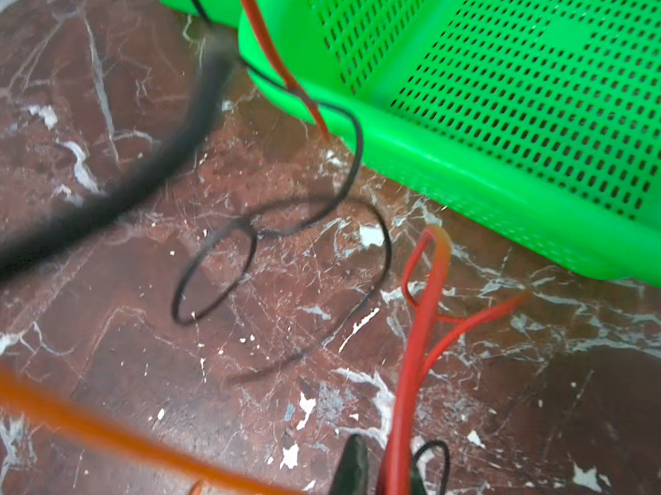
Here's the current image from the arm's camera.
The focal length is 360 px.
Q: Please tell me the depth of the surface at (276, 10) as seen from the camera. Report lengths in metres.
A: The camera is 0.188 m from the surface at (276, 10).
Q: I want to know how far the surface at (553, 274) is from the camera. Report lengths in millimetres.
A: 187 mm.
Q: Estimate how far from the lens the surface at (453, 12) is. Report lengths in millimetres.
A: 274 mm from the camera.
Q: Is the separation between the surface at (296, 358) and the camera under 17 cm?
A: No.
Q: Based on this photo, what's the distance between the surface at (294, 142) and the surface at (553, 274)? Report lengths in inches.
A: About 7.6 in, straight-line.
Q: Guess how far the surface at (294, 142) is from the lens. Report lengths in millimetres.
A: Approximately 274 mm.
